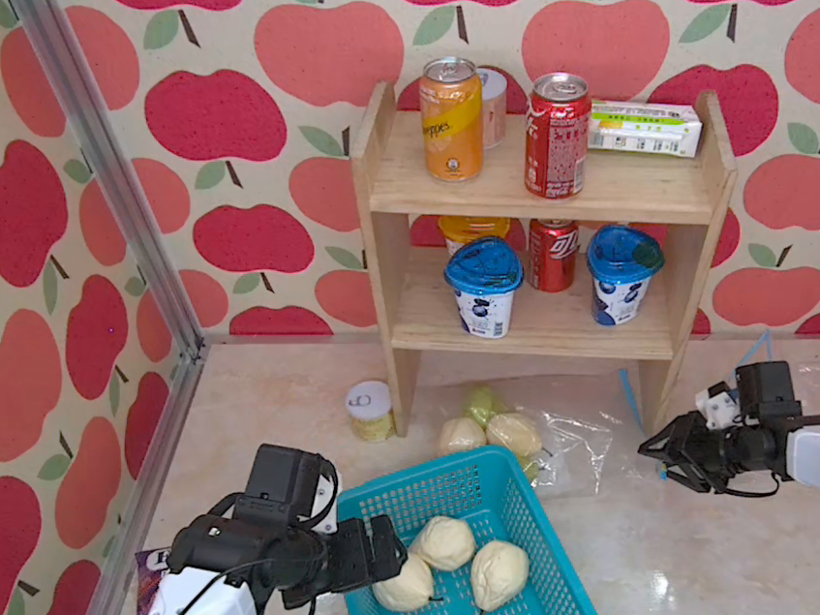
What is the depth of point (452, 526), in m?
0.926
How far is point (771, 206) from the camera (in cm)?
107.8
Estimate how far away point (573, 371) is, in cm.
120.3
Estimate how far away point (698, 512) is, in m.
1.019
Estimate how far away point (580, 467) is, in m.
1.002
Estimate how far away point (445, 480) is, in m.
0.958
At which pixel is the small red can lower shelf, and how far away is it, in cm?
(551, 246), 92.2 cm
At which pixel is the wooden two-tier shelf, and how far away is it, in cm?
(556, 327), 95.5 cm
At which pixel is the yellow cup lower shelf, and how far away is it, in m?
(456, 231), 0.932 m
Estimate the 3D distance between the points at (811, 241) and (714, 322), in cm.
20.4
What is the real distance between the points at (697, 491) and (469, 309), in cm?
38.1
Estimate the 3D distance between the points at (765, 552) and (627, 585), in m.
0.198
